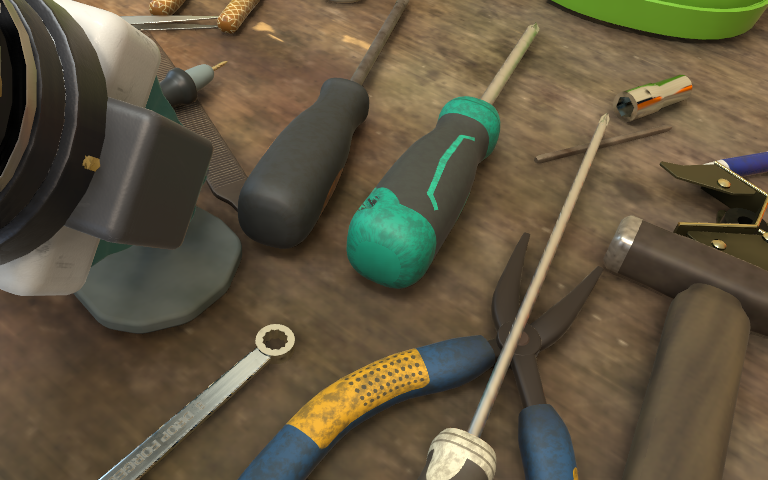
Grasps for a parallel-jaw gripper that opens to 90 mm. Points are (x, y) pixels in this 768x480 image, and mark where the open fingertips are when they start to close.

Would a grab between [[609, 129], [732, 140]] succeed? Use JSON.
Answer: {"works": false, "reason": "misses"}

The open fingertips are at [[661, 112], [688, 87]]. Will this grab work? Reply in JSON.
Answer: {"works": false, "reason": "finger_hits_object"}

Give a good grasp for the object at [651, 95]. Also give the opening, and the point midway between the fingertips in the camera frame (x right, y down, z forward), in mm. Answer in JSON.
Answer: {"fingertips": [[607, 113], [698, 100]], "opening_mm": 60, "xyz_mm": [145, -71, 385]}

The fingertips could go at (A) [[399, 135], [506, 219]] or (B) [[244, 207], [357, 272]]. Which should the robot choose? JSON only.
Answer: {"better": "A", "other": "finger_hits_object"}

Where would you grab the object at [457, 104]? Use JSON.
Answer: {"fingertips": [[375, 177], [489, 222]]}

